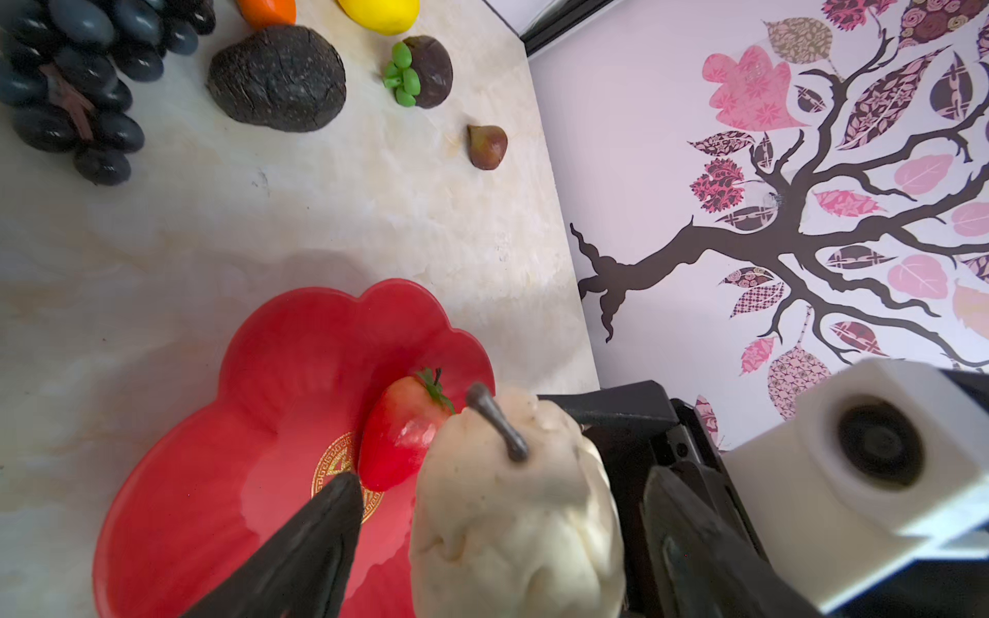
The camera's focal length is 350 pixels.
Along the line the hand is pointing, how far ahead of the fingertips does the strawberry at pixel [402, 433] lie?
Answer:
Approx. 11.1 cm.
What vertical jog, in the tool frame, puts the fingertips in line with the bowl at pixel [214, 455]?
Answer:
The gripper's vertical error to the bowl at pixel [214, 455], expressed in its own frame, is 5.2 cm down.
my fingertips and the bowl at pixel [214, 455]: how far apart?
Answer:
Looks like 15.7 cm.
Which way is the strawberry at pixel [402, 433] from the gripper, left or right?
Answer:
My answer: left.
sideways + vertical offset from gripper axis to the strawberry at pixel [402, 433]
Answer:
Move the gripper 6.7 cm to the left and 9.9 cm down.
